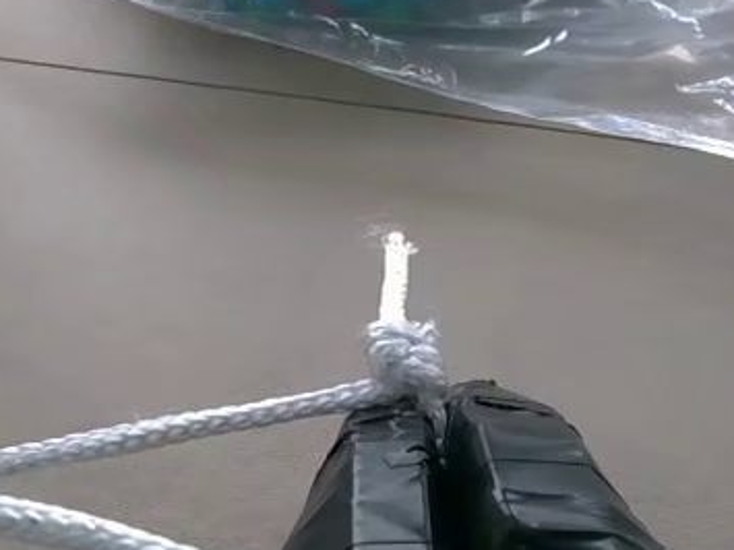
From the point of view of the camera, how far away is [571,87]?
201 millimetres

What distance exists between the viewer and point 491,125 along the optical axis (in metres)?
0.202

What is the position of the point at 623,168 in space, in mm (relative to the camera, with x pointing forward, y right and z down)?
(186, 58, -24)

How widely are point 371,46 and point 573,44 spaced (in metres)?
0.052

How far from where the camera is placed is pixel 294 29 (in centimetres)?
22.6

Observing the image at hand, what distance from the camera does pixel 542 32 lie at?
0.684 ft

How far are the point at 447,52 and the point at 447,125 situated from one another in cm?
2.2

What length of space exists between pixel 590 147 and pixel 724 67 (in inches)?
1.44

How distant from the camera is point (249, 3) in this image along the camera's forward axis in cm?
22.7

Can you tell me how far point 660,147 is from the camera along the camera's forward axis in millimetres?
188

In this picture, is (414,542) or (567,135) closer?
(414,542)

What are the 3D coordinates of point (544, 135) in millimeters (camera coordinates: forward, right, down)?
(197, 42, -33)

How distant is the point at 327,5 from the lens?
0.723 feet

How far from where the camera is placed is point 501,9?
21.2 centimetres

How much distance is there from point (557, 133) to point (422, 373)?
12.4cm
